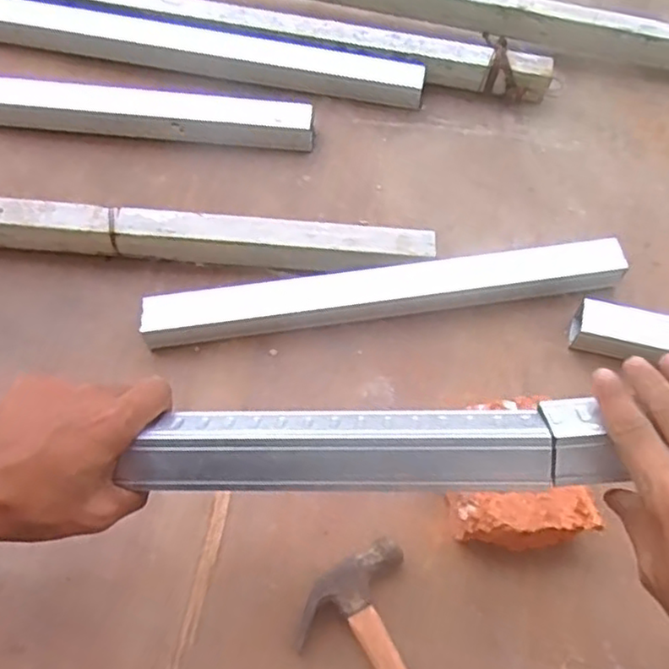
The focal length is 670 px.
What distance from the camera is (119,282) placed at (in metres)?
0.66

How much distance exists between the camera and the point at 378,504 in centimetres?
55.8

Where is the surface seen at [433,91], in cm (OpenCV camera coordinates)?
(11.6, -28.5, 78.6)

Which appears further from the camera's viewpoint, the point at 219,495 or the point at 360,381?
the point at 360,381

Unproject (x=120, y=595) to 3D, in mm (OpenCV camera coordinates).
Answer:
(-166, 203, 521)

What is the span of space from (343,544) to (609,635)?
21.4cm

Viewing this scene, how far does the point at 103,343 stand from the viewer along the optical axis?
2.077 feet

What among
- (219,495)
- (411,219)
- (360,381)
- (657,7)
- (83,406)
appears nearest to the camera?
(83,406)

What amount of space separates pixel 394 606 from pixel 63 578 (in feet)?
0.84

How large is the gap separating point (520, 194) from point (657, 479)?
1.526 feet

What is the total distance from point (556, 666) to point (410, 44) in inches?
25.04

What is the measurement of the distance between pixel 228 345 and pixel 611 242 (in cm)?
38.1

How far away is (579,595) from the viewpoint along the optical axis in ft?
1.72

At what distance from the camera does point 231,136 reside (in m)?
0.72

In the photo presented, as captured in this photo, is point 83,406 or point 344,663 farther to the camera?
point 344,663

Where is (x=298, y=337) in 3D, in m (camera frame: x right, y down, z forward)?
(-0.034, 0.003, 0.628)

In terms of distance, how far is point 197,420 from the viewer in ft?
1.32

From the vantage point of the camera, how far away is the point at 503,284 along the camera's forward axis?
0.62m

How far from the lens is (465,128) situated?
76.1 cm

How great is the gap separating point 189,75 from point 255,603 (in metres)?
0.60

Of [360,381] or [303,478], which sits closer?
[303,478]

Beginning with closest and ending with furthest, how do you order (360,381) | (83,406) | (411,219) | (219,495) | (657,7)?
(83,406) < (219,495) < (360,381) < (411,219) < (657,7)

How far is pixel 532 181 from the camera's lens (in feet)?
2.39
